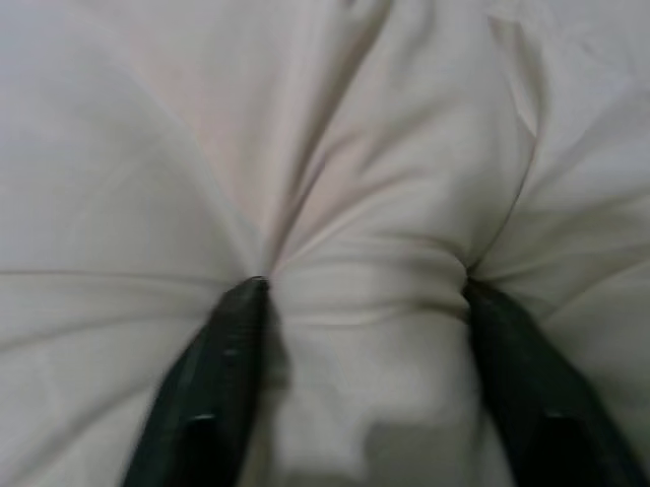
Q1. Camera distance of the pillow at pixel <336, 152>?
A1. 99 millimetres

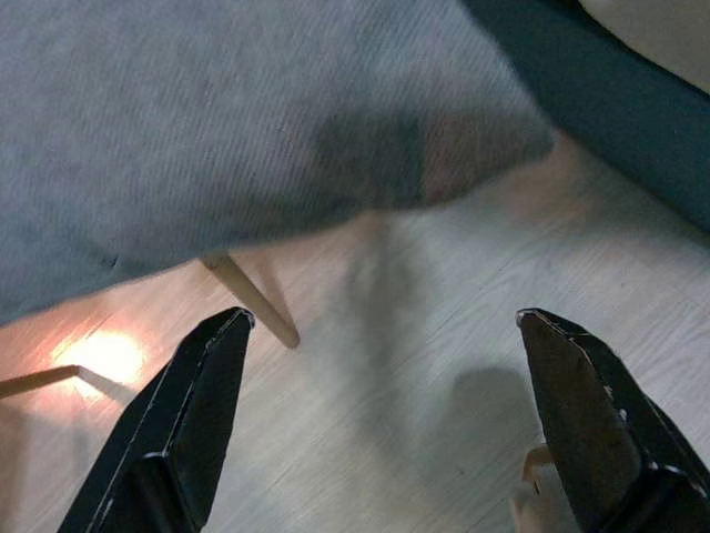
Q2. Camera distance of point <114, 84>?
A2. 107 millimetres

